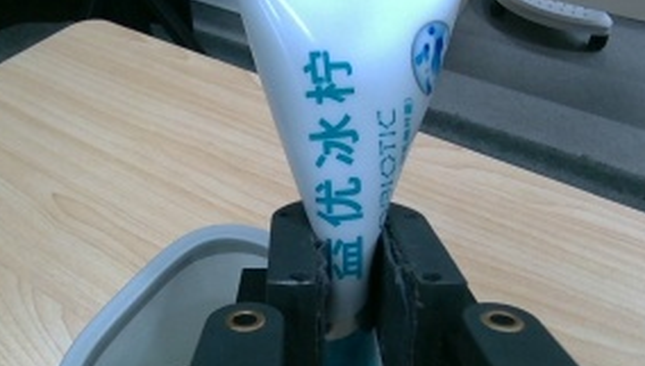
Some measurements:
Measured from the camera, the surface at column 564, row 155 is 1.276 metres away.
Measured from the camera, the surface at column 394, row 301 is 0.083 metres away.
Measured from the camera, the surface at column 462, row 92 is 1.449 metres away.
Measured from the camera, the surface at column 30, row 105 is 0.373 metres away.
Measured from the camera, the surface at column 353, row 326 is 0.092 metres away.
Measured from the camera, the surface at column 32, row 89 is 0.387 metres away.
